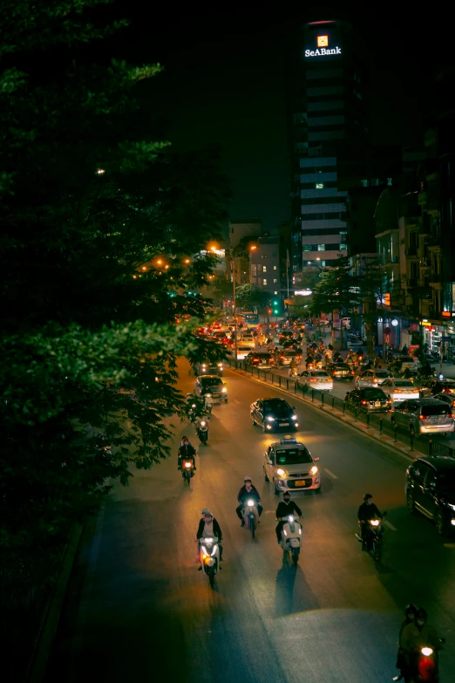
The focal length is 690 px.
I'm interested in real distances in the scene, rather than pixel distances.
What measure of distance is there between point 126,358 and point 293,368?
164ft

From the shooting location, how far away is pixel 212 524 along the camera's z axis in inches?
560

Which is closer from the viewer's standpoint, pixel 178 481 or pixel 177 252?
pixel 177 252

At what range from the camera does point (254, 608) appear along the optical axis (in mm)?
12156

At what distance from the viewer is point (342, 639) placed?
1070 cm

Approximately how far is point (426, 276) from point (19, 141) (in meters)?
55.2

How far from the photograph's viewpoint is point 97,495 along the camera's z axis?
509 inches

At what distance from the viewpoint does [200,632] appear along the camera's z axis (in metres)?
11.2

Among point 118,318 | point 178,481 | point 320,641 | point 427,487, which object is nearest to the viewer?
point 118,318

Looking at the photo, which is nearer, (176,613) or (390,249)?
(176,613)

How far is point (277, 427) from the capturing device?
1227 inches

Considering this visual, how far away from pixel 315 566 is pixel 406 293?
5331 centimetres

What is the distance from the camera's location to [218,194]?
1430cm

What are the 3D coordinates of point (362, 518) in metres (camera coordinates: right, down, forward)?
(2.91, 3.82, 14.85)

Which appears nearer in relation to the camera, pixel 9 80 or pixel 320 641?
pixel 9 80

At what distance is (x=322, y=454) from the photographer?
26.0 m

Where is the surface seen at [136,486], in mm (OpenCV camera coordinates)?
(-2966, 4711, 22391)

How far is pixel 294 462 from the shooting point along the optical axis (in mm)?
20422

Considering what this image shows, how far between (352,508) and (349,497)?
113 centimetres

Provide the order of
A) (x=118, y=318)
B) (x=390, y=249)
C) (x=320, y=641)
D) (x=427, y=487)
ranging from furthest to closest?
(x=390, y=249)
(x=427, y=487)
(x=320, y=641)
(x=118, y=318)

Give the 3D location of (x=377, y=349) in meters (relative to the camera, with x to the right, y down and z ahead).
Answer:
(16.06, 0.84, 73.44)

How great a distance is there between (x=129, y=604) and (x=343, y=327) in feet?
193

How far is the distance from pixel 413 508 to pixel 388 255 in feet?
195
